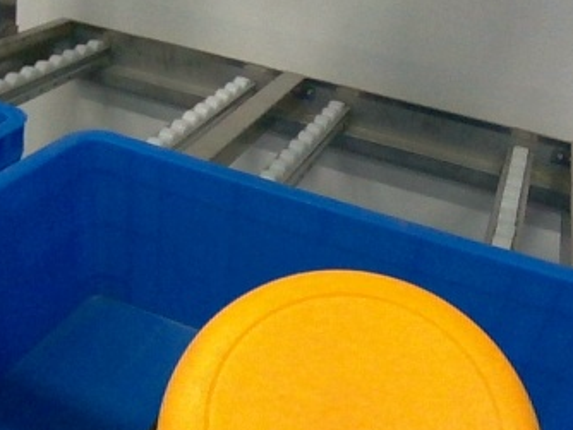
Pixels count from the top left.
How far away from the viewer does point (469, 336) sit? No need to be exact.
roughly 3 inches
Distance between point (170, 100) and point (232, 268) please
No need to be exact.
roughly 29 inches
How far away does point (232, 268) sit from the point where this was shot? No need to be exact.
roughly 21 inches
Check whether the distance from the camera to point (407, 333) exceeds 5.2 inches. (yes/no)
no
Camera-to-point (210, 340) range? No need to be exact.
roughly 3 inches
